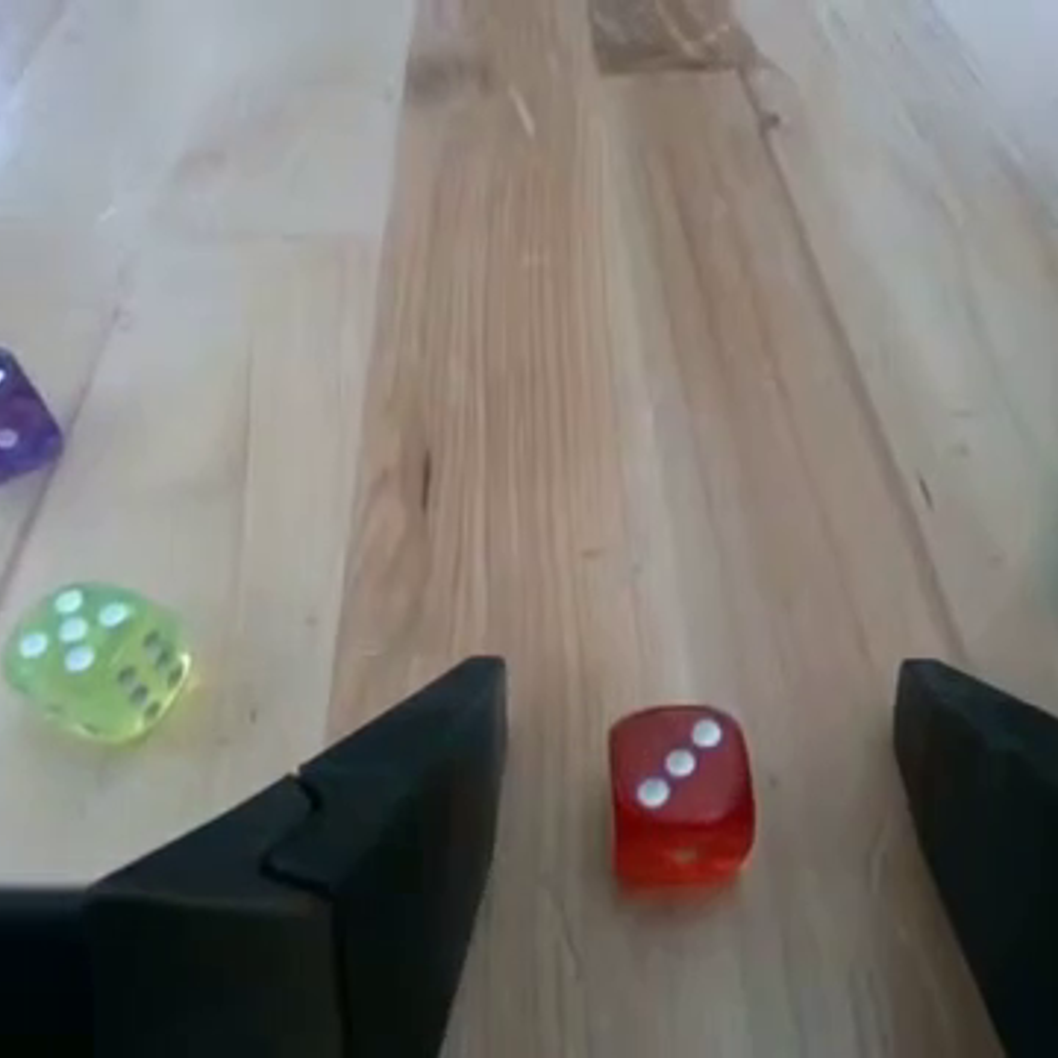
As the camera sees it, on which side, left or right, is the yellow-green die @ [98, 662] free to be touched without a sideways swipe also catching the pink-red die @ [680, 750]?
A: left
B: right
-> A: left
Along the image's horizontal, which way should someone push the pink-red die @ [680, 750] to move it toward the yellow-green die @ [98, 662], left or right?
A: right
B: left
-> B: left
